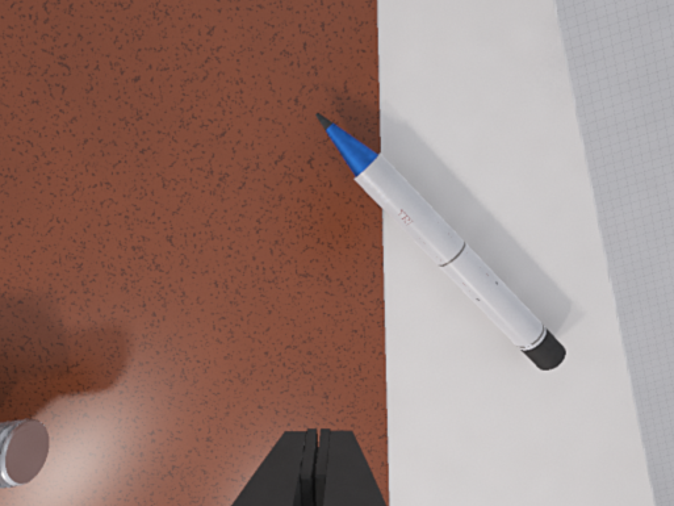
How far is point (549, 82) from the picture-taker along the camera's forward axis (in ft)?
0.554

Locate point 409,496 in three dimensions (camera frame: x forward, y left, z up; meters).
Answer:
(0.223, -0.037, -0.123)

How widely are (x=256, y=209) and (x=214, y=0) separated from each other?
84 mm

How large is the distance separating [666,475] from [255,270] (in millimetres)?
1466

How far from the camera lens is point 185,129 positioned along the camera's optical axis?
17.7 cm

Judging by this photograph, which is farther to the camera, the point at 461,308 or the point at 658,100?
the point at 658,100

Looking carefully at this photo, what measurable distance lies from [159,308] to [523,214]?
16.8 cm

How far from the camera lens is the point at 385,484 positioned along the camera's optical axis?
0.723ft

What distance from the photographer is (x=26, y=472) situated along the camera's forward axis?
0.605ft

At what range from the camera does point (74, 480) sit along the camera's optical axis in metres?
0.224

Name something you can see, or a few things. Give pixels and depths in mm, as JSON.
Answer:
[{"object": "marker", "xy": [447, 249], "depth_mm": 172}]

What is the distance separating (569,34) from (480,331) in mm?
956

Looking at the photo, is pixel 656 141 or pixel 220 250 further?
pixel 656 141

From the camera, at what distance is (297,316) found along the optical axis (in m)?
0.198

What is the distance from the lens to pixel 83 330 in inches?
7.97

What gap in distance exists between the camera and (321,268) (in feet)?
0.628

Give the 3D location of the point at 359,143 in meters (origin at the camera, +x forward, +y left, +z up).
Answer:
(0.167, -0.009, 0.043)
